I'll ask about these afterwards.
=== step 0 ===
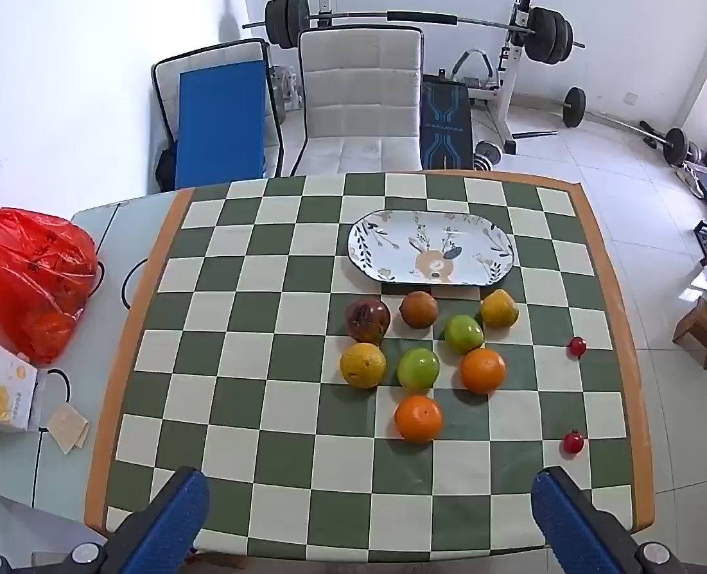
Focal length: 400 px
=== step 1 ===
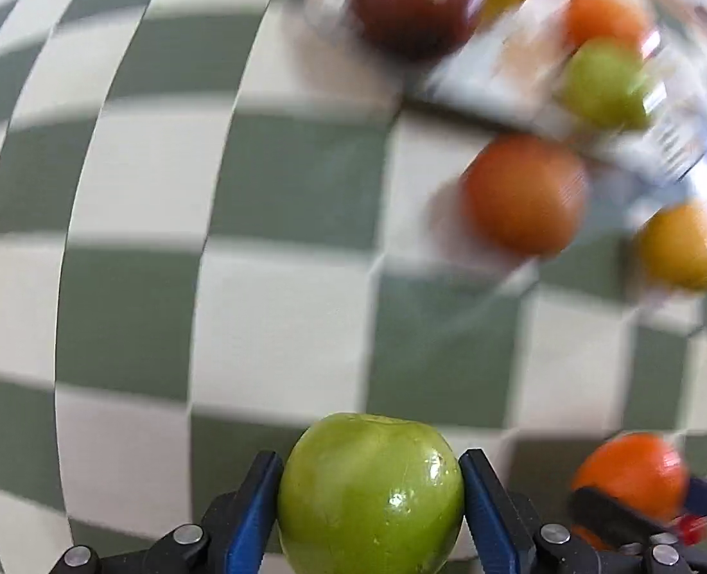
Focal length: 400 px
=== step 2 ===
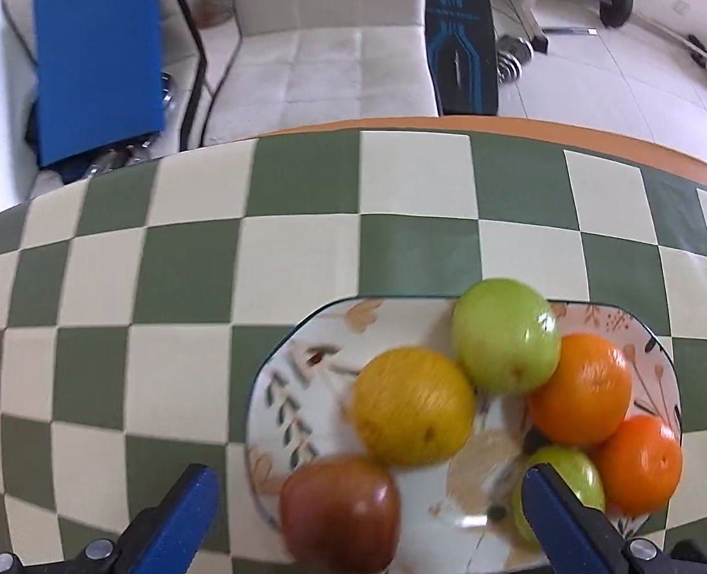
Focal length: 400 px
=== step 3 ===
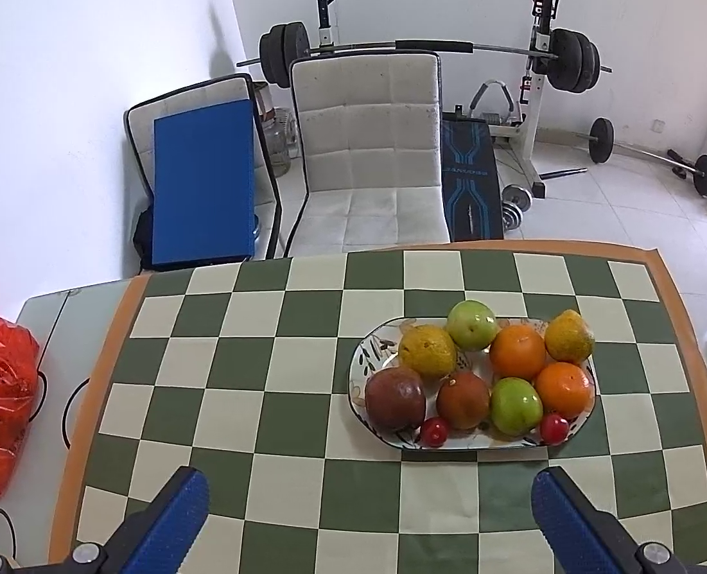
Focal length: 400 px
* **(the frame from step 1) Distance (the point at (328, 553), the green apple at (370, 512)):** 17 mm
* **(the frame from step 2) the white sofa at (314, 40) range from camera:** 737 mm
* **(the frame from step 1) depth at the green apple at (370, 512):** 86 mm
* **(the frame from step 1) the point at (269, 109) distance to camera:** 190 mm
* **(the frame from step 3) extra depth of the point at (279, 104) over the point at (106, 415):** 1617 mm
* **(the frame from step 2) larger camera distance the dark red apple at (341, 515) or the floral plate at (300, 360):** the floral plate
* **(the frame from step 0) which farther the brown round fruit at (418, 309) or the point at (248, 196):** the point at (248, 196)
